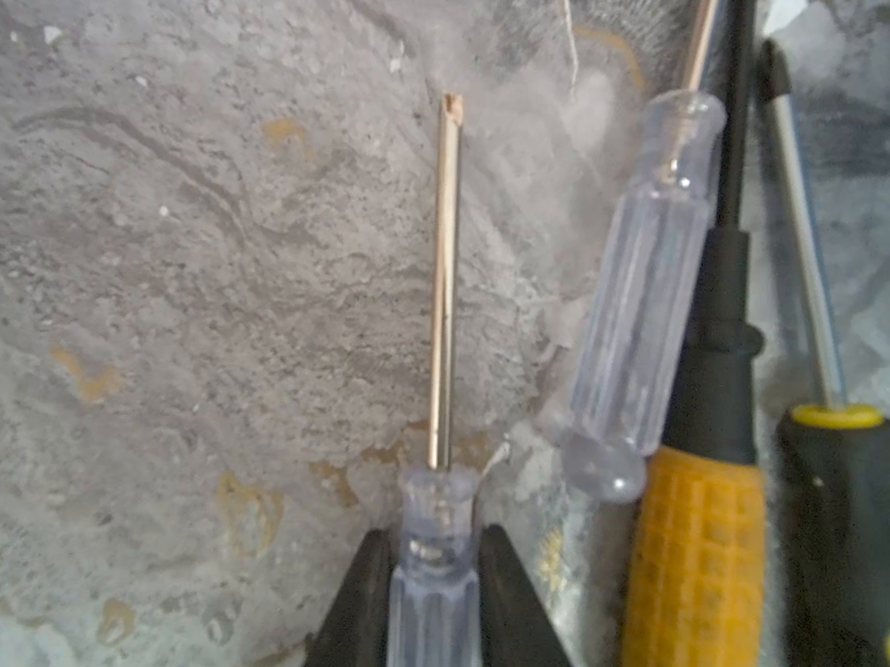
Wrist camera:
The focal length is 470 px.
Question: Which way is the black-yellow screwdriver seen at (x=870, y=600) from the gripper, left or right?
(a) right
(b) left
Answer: a

